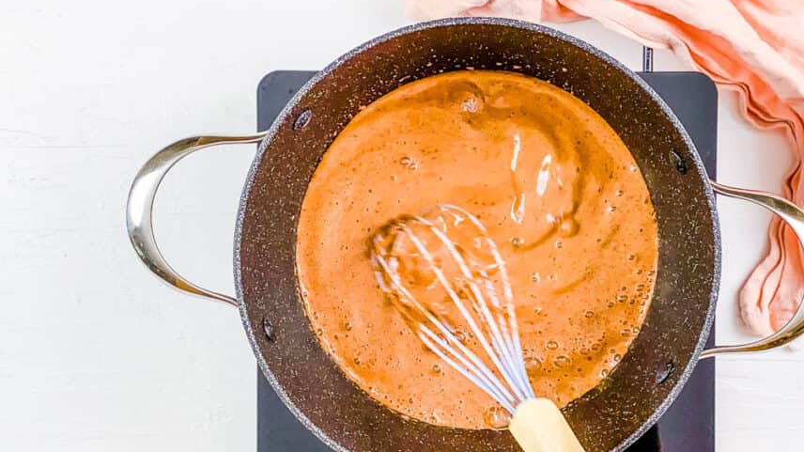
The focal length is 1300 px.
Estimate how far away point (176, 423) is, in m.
0.849
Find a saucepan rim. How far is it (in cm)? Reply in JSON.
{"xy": [452, 24], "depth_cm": 71.7}
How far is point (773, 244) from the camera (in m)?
0.838
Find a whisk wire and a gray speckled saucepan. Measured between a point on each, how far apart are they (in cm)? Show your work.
Whisk wire: pixel (465, 297), depth ≈ 83.6 cm
Gray speckled saucepan: pixel (430, 441), depth ≈ 81.4 cm
Gap in the image plane ≈ 9.2 cm
Depth gap = 83.6 - 81.4 = 2.2 cm
Total distance = √(gap in the image plane² + depth gap²) = √(9.2² + 2.2²) = 9.5 cm
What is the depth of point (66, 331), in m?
0.850
